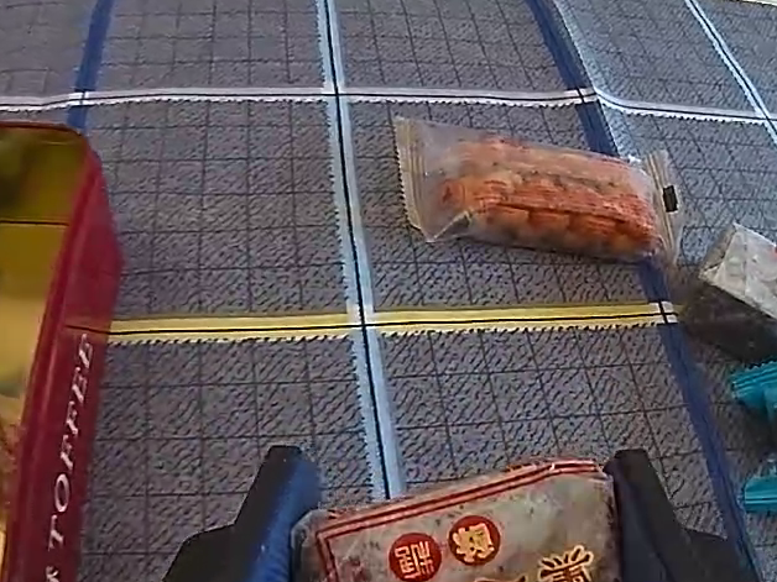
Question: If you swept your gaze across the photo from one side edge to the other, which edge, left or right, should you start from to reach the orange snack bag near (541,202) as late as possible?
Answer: Left

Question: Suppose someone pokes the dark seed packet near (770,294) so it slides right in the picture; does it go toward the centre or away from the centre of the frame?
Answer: Away from the centre

